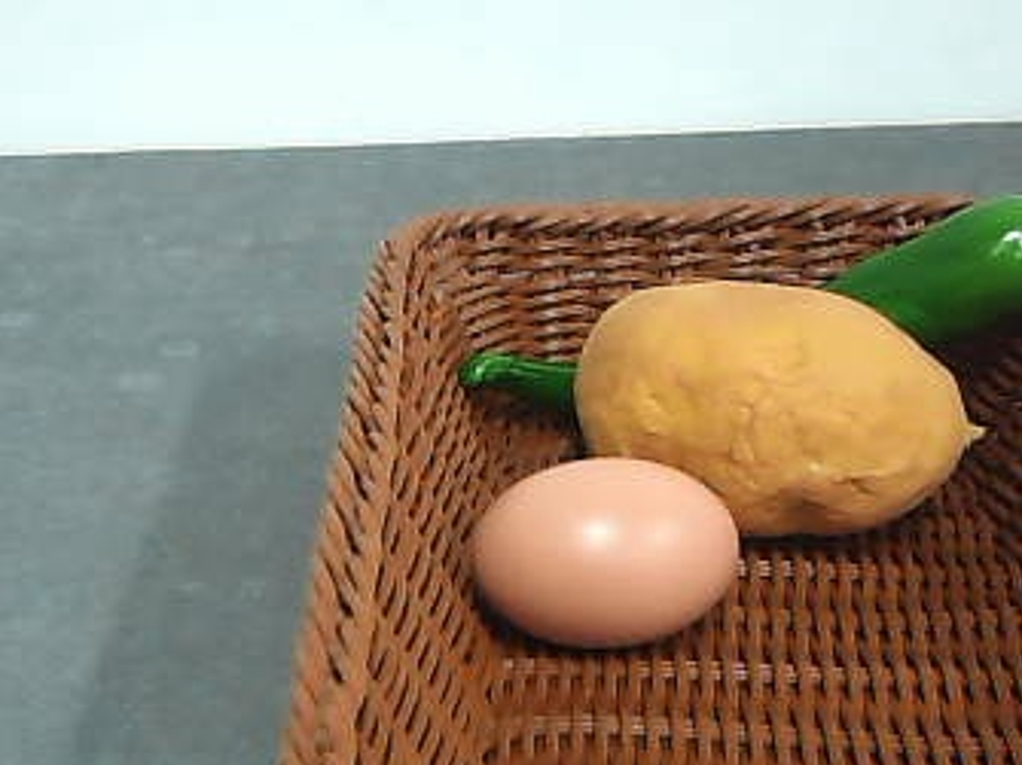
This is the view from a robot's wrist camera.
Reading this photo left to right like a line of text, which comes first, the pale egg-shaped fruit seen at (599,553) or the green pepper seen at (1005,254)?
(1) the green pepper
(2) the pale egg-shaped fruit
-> (2) the pale egg-shaped fruit
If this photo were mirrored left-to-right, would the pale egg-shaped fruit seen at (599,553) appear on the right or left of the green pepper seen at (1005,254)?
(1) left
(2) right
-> (2) right
